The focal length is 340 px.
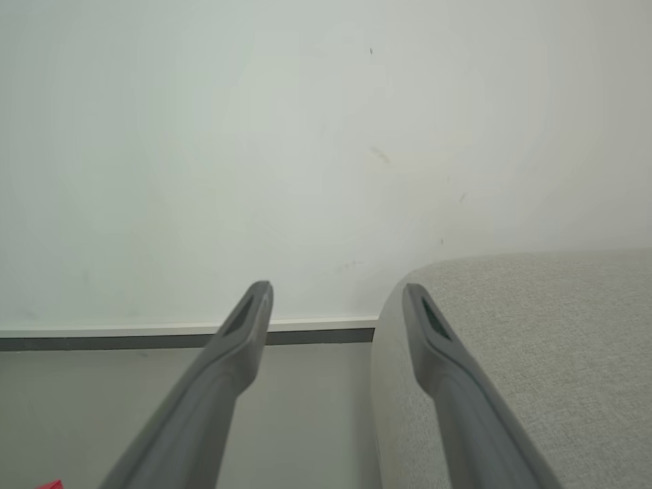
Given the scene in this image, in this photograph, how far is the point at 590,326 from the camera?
0.262 meters

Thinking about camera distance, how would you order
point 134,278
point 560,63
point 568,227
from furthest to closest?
point 134,278, point 568,227, point 560,63

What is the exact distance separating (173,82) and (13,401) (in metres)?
0.716

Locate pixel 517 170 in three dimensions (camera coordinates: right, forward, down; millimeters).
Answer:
(351, 604, -137)

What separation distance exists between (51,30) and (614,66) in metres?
0.904

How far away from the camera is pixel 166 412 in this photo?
64mm

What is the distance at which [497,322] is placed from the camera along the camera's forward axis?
0.293 meters

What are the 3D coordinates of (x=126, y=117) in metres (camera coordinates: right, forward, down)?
(-0.338, 0.588, -0.214)

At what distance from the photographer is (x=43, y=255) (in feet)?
2.295

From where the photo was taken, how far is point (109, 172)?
2.057 feet

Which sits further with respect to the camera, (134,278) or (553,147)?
(134,278)

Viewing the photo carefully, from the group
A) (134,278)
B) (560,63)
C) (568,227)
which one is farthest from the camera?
(134,278)

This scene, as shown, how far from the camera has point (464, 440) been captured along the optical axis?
2.37 inches

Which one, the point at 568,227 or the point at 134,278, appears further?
the point at 134,278

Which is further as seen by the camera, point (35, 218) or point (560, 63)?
point (35, 218)

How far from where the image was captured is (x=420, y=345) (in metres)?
0.085

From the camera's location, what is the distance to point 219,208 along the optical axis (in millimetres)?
652

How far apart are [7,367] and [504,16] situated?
48.03 inches

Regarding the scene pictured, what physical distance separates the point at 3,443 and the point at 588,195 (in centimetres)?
119.3

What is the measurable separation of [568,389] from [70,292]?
2.947ft

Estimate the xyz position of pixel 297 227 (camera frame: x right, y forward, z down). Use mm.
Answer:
(-56, 663, -33)

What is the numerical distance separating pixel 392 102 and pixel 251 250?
1.250 feet

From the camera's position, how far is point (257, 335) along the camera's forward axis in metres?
0.092
